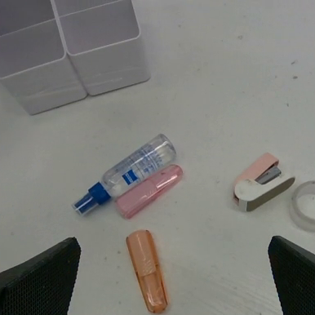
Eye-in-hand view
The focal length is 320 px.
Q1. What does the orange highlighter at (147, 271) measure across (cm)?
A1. 2.3 cm

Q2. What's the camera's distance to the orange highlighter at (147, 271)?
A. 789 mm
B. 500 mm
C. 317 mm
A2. C

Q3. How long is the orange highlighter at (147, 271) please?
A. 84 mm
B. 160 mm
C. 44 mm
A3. A

